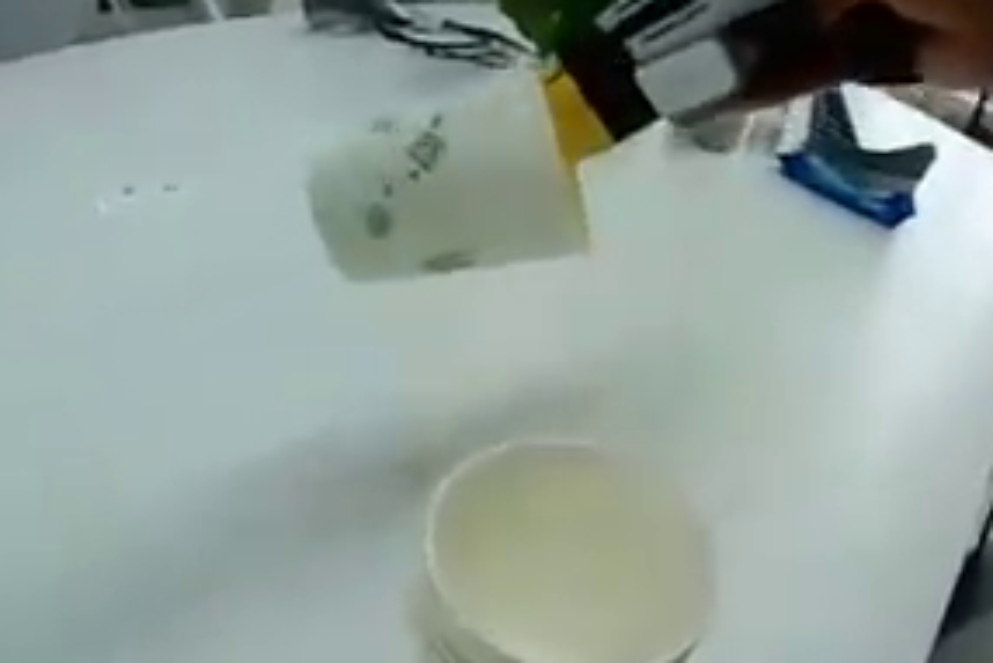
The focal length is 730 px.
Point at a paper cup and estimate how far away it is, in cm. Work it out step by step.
Position in the image: (453, 189)
Edge pixels: (418, 117), (468, 265)
Size in pixels = √((468 − 418)² + (265 − 117)²) = 156 px
True size ≈ 5.4 cm
Distance from the camera = focal length × true size / size in pixels = 730 × 5.4 / 156 = 25.3 cm
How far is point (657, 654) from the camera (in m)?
0.158
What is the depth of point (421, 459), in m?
0.355
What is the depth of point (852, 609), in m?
0.302
